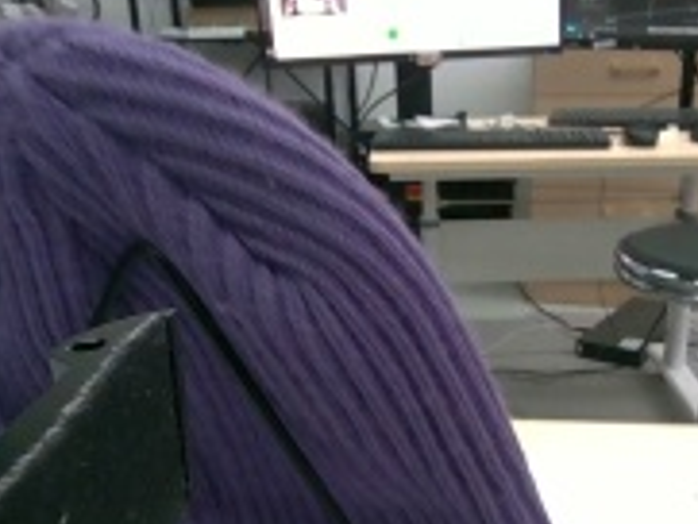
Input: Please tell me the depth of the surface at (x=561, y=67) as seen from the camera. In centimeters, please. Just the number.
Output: 240.8
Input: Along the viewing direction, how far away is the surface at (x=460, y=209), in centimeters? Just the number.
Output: 202.6
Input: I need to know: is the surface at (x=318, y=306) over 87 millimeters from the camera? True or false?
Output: true
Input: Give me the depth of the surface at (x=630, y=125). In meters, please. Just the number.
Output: 1.545
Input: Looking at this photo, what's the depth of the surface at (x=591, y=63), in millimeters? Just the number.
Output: 2380
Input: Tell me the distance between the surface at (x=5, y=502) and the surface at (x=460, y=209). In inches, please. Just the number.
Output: 78.3
